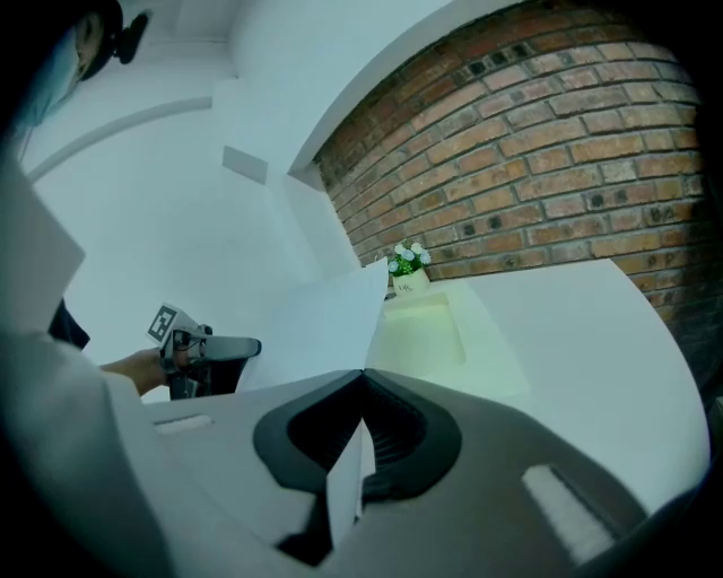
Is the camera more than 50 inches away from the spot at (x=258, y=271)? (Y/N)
N

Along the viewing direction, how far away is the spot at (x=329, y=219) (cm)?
74.6 centimetres

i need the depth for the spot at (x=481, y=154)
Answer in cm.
31.8 centimetres

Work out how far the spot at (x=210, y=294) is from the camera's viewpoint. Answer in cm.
55.3 centimetres

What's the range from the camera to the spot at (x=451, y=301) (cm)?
32.2 centimetres

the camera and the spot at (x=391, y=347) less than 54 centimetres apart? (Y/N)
Y

